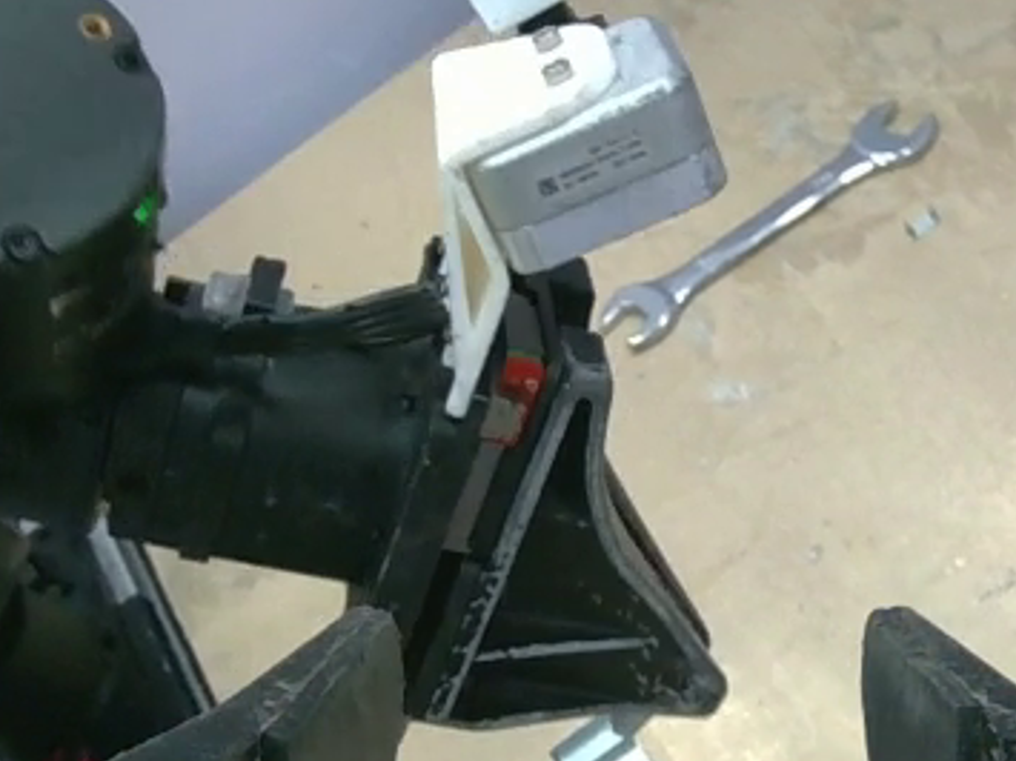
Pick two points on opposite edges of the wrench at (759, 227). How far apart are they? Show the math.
Physical size ≈ 14.2 cm
Endpoints: (636, 315), (895, 132)
Size in pixels = √((895 - 636)² + (315 - 132)²) = 317 px
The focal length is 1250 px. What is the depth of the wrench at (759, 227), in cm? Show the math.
Depth = focal length · physical size / size in pixels = 1250 · 14.2 / 317 = 56.0 cm
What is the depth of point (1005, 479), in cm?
45.4
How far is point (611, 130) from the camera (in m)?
0.207
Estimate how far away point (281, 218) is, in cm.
66.8
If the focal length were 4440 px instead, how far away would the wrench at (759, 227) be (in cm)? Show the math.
Depth = focal length · physical size / size in pixels = 4440 · 14.2 / 317 = 198.9 cm
